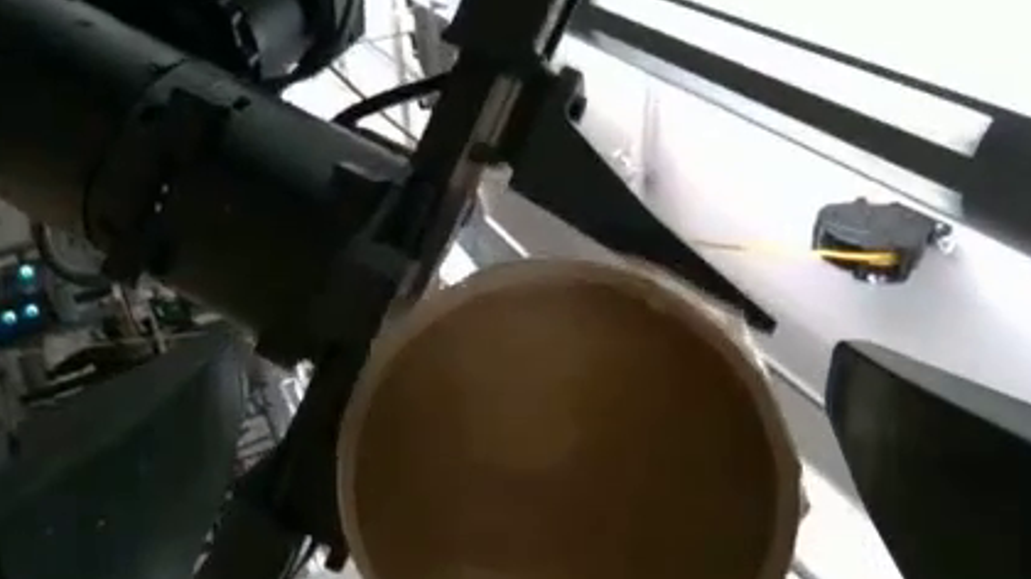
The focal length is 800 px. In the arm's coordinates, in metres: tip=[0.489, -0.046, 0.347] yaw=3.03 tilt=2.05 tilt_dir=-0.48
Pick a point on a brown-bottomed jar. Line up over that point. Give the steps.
Brown-bottomed jar: at (556, 450)
Spot straight below the gripper: (499, 392)
Offset right in the picture ~ 0.008 m
Offset up in the picture ~ 0.006 m, after correcting for the viewing angle (in raw pixels, the point is below the landing spot)
Picture right, in the arm's axes = (cos(yaw), sin(yaw)) = (cos(3.03), sin(3.03)) = (-0.994, 0.111)
Picture up, in the arm's axes = (-sin(yaw), cos(yaw)) = (-0.111, -0.994)
Move = offset right * picture right + offset up * picture up = 0.008 * (-0.994, 0.111) + 0.006 * (-0.111, -0.994) = (-0.009, -0.005) m
Goal = tip + move = (0.489, -0.046) + (-0.009, -0.005) = (0.480, -0.051) m
Distance to move = sqrt((-0.009)**2 + (-0.005)**2) = 0.010 m
Lined up already (within 0.02 m)? 0.010 < 0.02, so yes
